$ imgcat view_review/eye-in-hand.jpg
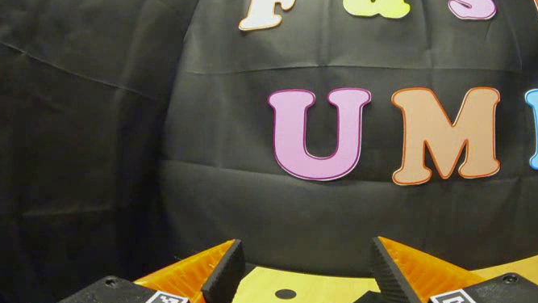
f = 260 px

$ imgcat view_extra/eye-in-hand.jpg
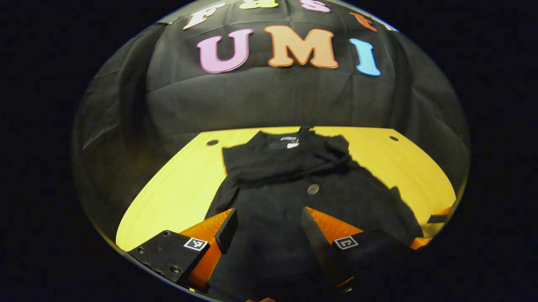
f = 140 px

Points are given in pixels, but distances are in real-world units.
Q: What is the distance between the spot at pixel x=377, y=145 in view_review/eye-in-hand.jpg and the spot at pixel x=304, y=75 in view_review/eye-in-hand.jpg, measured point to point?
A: 0.341 meters.
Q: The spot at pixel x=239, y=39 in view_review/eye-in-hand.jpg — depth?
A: 0.885 meters.
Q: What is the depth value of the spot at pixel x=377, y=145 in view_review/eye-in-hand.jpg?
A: 0.668 meters.
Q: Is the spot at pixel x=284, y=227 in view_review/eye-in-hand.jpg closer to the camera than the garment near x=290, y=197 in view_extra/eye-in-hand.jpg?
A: Nope.
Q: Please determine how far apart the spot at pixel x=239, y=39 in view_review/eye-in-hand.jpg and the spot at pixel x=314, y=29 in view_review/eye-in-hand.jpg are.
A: 0.290 meters.
